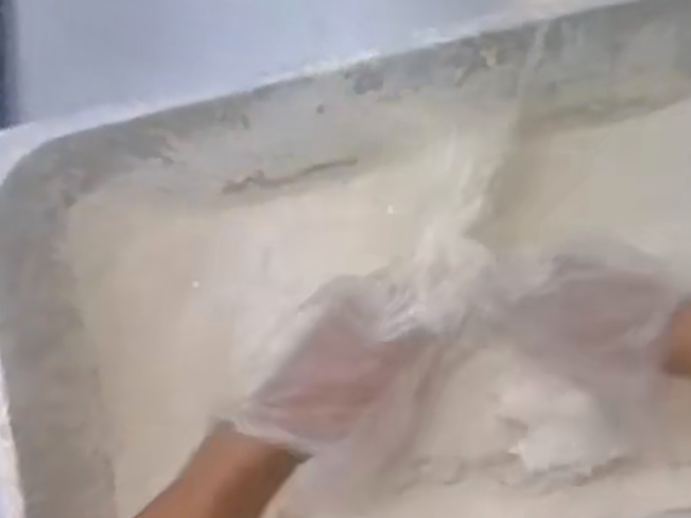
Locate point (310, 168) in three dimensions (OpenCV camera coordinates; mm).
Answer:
(-23, -62, 598)

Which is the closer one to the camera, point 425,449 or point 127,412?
point 425,449

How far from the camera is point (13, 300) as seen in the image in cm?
49.1

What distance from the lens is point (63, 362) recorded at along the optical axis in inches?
20.89

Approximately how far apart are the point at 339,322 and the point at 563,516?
0.733 ft

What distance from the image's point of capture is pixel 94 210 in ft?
1.80

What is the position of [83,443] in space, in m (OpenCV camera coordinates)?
(-0.164, 0.117, 0.528)

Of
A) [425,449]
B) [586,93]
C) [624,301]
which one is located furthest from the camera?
[586,93]

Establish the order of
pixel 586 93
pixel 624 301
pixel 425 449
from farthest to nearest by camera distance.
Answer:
pixel 586 93 → pixel 425 449 → pixel 624 301

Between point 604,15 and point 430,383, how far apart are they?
22.6 cm

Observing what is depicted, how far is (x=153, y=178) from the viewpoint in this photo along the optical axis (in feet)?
1.86

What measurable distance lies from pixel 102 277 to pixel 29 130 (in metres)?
0.11

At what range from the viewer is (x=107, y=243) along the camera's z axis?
0.56 metres

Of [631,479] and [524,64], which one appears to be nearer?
[524,64]

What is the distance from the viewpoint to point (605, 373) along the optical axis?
0.44m

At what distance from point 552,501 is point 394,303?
8.17 inches

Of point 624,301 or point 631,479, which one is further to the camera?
point 631,479

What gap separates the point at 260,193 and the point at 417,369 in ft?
0.68

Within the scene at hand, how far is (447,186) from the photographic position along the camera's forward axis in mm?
547

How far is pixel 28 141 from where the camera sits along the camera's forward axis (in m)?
0.49

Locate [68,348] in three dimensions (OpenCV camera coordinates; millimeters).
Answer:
(-175, 58, 536)

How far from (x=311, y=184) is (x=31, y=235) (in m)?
0.19

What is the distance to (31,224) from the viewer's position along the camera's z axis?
0.50 metres
